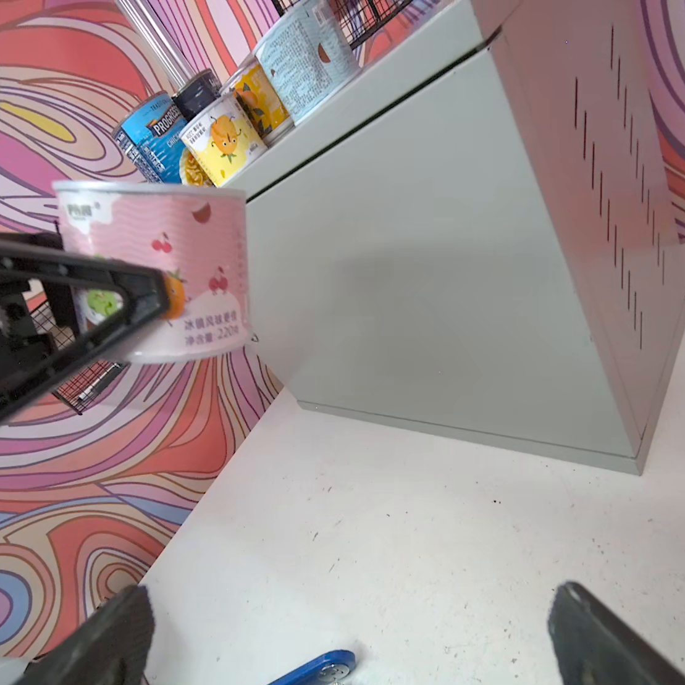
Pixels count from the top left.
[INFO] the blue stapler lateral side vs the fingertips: Left
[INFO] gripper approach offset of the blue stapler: 154 mm
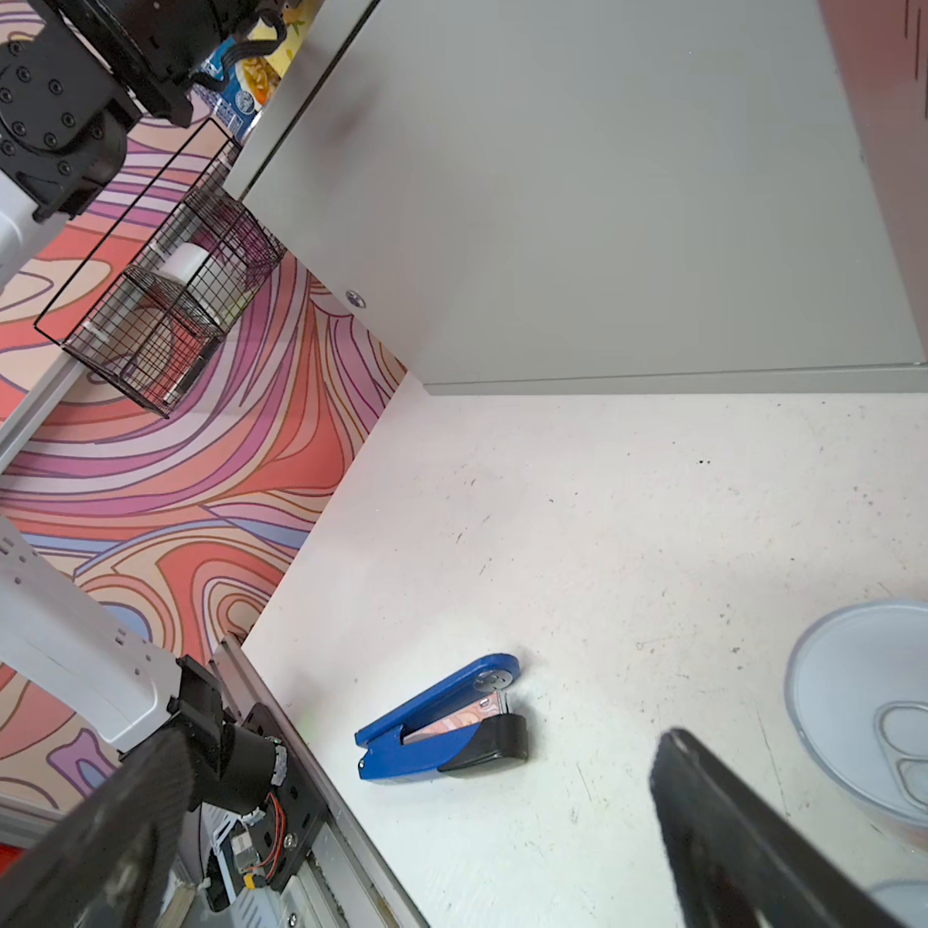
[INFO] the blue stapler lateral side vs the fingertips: Right
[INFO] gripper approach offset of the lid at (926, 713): 63 mm
